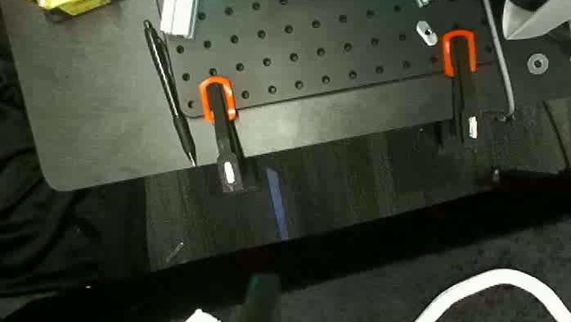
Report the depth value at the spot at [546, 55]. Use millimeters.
It's about 567 mm away.

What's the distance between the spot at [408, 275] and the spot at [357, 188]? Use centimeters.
~90.1 cm

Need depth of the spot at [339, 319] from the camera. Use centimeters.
I'd estimate 54.9 cm.

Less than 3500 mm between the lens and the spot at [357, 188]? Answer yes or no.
yes

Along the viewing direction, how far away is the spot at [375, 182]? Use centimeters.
Somewhere near 143.6 cm.

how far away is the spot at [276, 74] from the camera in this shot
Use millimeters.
Depth: 574 mm.

